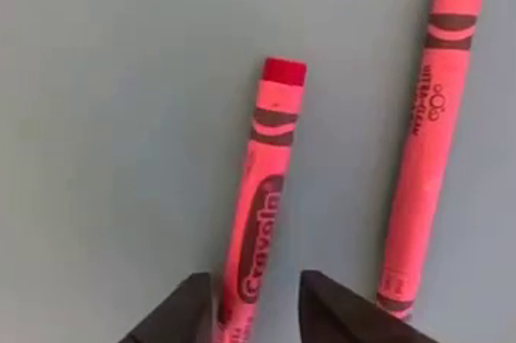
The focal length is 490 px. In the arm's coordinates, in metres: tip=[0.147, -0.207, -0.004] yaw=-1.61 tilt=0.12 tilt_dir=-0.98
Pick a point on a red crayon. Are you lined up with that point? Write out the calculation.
Red crayon: at (456, 5)
Spot straight below the gripper: (255, 303)
Error right in the picture ≈ 0.036 m
Error up in the picture ≈ 0.062 m
Picture right, in the arm's axes = (cos(yaw), sin(yaw)) = (cos(-1.61), sin(-1.61)) = (-0.039, -0.999)
Picture up, in the arm's axes = (-sin(yaw), cos(yaw)) = (0.999, -0.039)
Move = error right × picture right + error up × picture up = 0.036 × (-0.039, -0.999) + 0.062 × (0.999, -0.039) = (0.061, -0.038) m
New position = tip + move = (0.147, -0.207) + (0.061, -0.038) = (0.208, -0.245) m
Distance to move = √(0.061² + (-0.038)²) = 0.072 m
Lined up (within 0.02 m)? 0.072 ≥ 0.02, so no
